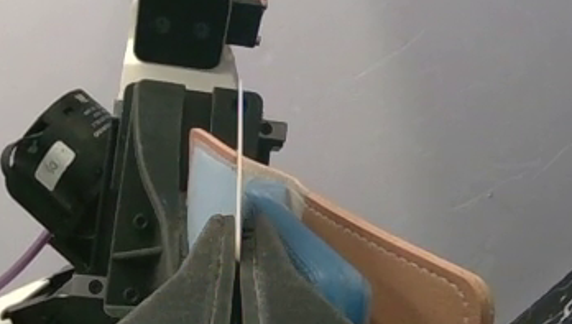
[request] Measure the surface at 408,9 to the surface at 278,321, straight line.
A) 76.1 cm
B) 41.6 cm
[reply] A
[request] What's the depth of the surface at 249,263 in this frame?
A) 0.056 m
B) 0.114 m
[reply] B
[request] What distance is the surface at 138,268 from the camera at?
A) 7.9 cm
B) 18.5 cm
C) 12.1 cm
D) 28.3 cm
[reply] D
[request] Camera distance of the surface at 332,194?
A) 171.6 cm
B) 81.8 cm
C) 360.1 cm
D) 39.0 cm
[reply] B
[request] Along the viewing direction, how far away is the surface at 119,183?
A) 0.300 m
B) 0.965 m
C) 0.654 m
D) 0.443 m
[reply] A
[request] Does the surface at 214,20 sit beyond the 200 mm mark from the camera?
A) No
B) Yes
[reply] B
